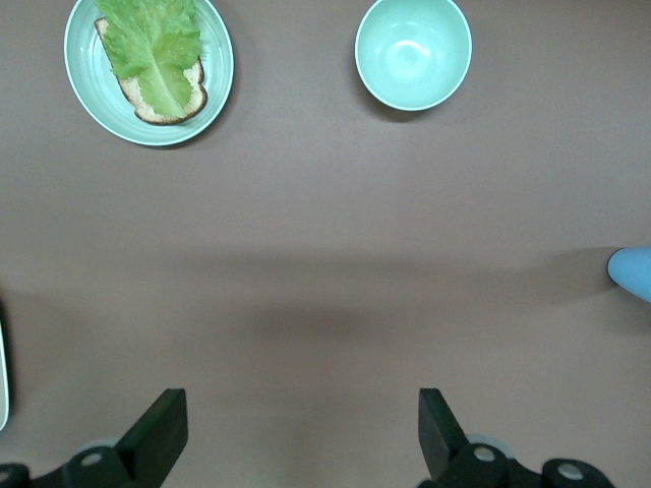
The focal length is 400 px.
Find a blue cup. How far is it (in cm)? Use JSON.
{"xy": [633, 272], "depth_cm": 50.7}
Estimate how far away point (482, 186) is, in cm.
54.0
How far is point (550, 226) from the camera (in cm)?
55.3
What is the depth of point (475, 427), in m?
0.609
